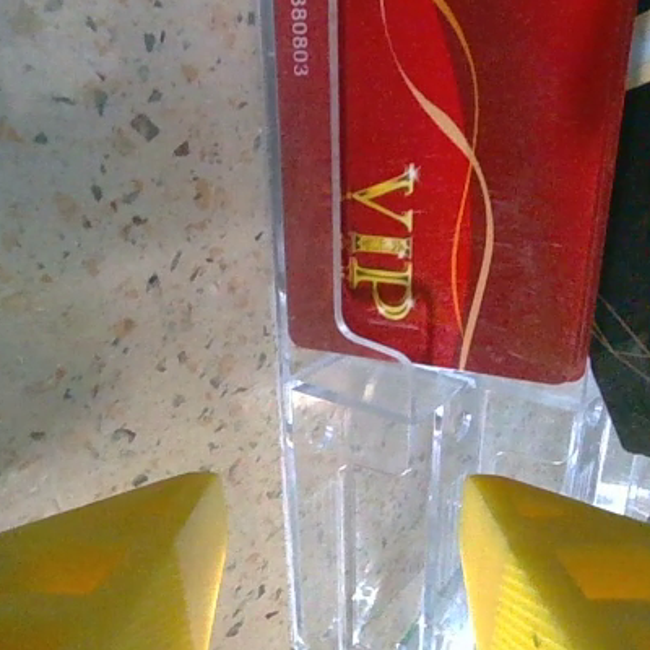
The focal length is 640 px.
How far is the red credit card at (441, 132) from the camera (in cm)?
10.6
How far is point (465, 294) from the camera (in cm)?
11.3
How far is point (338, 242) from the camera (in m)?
0.118
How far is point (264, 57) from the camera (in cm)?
11.2
